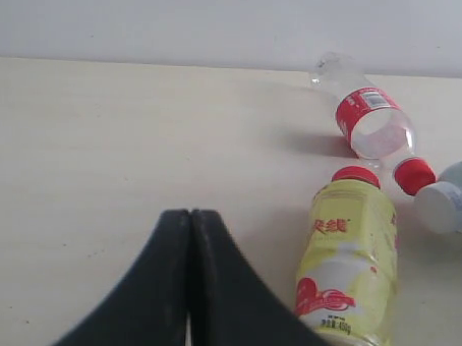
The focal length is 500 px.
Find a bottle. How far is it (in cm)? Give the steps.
Position in the image: (346, 279)
Edges: (297, 273), (396, 273)
Apparent span = 396 - 297 = 99 px
Actual span ≈ 6.2 cm
Distance = focal length × actual span / apparent span = 500 × 6.2 / 99 = 31.3 cm
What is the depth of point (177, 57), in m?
0.70
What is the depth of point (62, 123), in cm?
53.4
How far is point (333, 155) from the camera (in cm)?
53.3
